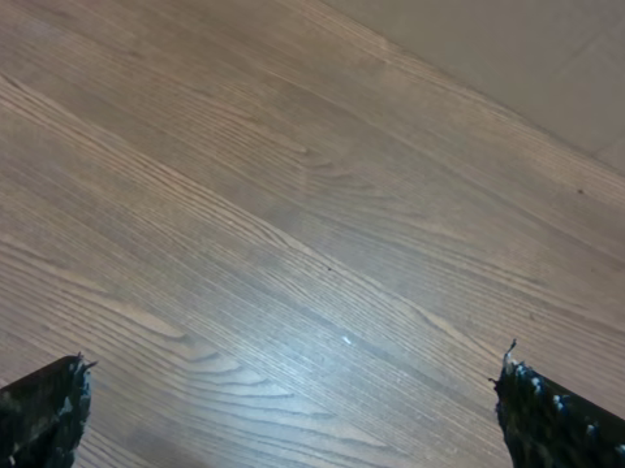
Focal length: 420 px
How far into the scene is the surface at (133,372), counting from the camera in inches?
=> 16.9 in
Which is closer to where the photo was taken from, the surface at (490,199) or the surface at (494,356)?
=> The surface at (494,356)
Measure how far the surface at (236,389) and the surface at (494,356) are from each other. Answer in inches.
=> 12.5 in
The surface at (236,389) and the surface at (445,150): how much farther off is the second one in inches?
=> 6.9 in
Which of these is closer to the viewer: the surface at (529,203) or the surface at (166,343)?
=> The surface at (166,343)
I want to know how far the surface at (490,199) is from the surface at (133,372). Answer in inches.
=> 20.2 in
